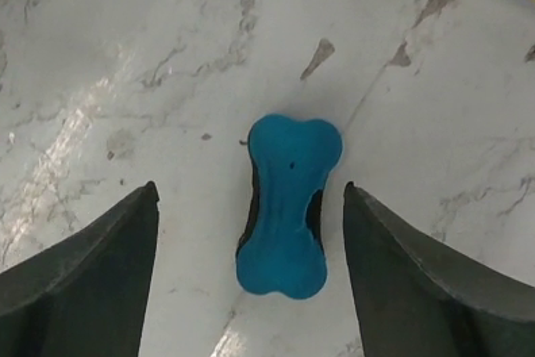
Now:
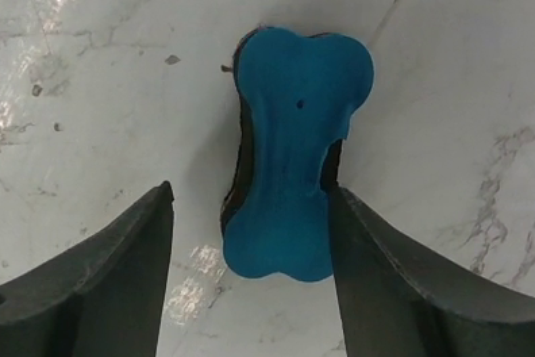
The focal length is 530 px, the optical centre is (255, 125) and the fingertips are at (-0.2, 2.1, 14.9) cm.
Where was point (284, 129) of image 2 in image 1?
[280, 183]
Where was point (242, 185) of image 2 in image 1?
[250, 225]
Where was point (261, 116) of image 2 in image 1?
[264, 174]
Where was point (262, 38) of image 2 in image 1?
[268, 121]
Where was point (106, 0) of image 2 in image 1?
[163, 95]
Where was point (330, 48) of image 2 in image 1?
[313, 128]
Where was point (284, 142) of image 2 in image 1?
[280, 192]
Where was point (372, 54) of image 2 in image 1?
[343, 134]
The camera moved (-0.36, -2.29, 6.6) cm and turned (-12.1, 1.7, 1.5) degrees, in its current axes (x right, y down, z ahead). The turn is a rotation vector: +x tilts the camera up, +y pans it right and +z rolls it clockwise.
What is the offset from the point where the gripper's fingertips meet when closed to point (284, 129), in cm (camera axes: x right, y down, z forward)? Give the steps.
Match in image 1: (280, 183)
Lens distortion: small
Corrected for the turn = (280, 183) rotated by (12.1, -1.7, -1.5) degrees = (264, 70)
Disparity in y = 70 − 129 = -59 px
Pixels from centre = 70 − 125 = -55 px
Depth = (focal length × move down − pixels from centre × move ahead) ÷ disparity = (530 × (-2.29) − (-55) × 6.6) ÷ (-59) = (-1213.7 − (-363)) ÷ (-59) = -850.7 ÷ (-59) = 14.4 cm
Right of the camera = (x − centre x) × depth ÷ focal length = (284 − 255) × 14.4 ÷ 530 = 0.8 cm
Down from the camera = (y − centre y) × depth ÷ focal length = (129 − 125) × 14.4 ÷ 530 = 0.1 cm
Offset = (right, down, depth) − fingertips = (0.8, 0.1, 14.4) − (-0.2, 2.1, 14.9) = (1.0, -2.0, -0.5) cm
Between the fingers? maybe
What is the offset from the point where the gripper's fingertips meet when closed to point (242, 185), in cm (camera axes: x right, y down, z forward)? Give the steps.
Match in image 1: (250, 225)
Lens distortion: small
Corrected for the turn = (250, 225) rotated by (12.1, -1.7, -1.5) degrees = (236, 112)
Disparity in y = 112 − 185 = -73 px
Pixels from centre = 112 − 125 = -13 px
Depth = (focal length × move down − pixels from centre × move ahead) ÷ disparity = (530 × (-2.29) − (-13) × 6.6) ÷ (-73) = (-1213.7 − (-85.8)) ÷ (-73) = -1127.9 ÷ (-73) = 15.5 cm
Right of the camera = (x − centre x) × depth ÷ focal length = (242 − 255) × 15.5 ÷ 530 = -0.4 cm
Down from the camera = (y − centre y) × depth ÷ focal length = (185 − 125) × 15.5 ÷ 530 = 1.8 cm
Offset = (right, down, depth) − fingertips = (-0.4, 1.8, 15.5) − (-0.2, 2.1, 14.9) = (-0.2, -0.3, 0.6) cm
Between the fingers? maybe
